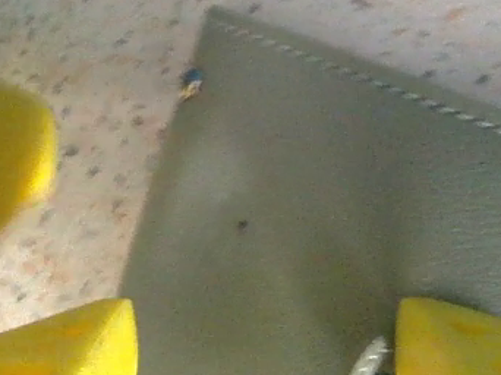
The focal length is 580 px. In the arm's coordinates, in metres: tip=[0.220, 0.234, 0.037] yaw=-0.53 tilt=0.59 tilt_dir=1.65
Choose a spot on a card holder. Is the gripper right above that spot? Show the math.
Card holder: at (372, 197)
Going straight down, the gripper lands at: (286, 307)
Offset right in the image: about 0.015 m
Offset up in the image: about 0.020 m
Image right, in the arm's axes = (cos(yaw), sin(yaw)) = (cos(-0.53), sin(-0.53)) = (0.863, -0.506)
Image up, in the arm's axes = (-sin(yaw), cos(yaw)) = (0.506, 0.863)
Move = offset right * image right + offset up * image up = 0.015 * (0.863, -0.506) + 0.020 * (0.506, 0.863) = (0.023, 0.010) m
Target = tip + move = (0.220, 0.234) + (0.023, 0.010) = (0.243, 0.244) m
Length of the move = sqrt(0.023^2 + 0.010^2) = 0.025 m
Lined up (within 0.02 m)? 0.025 >= 0.02, so no
